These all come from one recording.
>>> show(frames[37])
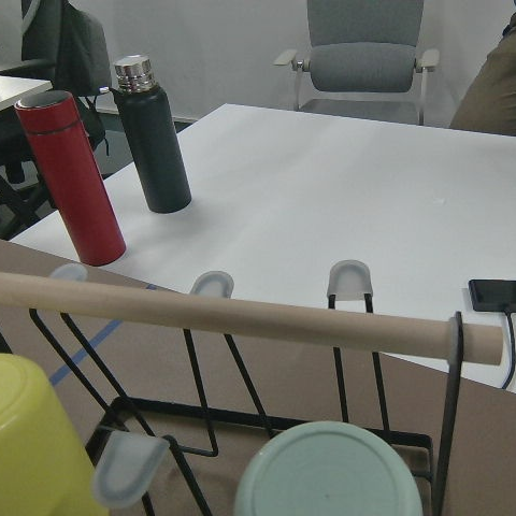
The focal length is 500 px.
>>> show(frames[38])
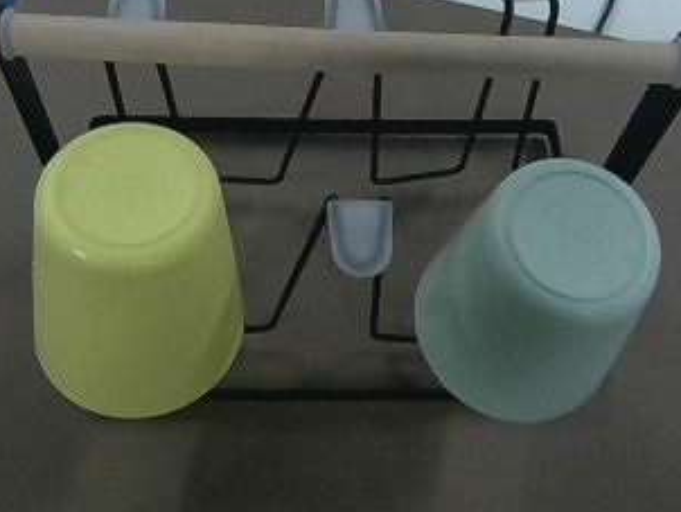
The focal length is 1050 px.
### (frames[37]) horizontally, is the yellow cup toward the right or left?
left

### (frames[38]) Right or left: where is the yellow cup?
left

